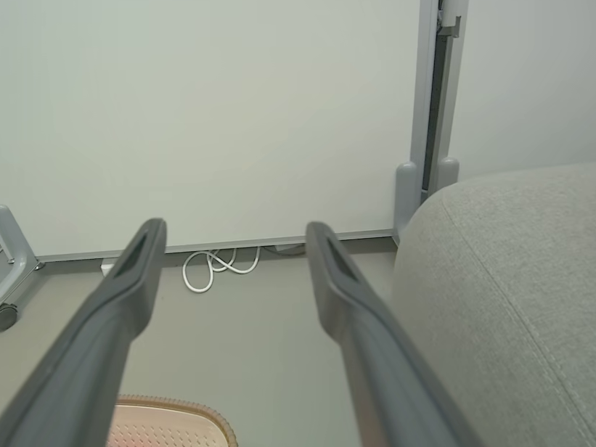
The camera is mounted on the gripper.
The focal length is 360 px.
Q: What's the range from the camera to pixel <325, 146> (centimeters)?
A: about 74.7 centimeters
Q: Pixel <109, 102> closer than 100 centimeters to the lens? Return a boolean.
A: true
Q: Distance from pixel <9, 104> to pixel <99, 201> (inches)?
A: about 11.0 inches
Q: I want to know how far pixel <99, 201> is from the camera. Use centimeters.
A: about 78.9 centimeters
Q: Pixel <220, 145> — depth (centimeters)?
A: about 73.2 centimeters
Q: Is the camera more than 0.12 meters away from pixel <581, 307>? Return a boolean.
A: true
